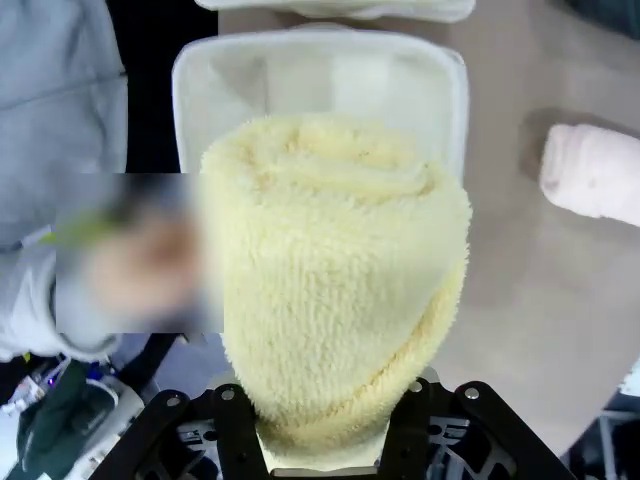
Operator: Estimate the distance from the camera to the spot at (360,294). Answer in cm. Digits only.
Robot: 9.0
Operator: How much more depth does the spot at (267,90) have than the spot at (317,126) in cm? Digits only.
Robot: 25.1
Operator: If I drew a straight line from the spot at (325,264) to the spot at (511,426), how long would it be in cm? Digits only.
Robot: 7.7
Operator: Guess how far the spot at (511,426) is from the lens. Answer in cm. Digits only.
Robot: 9.0
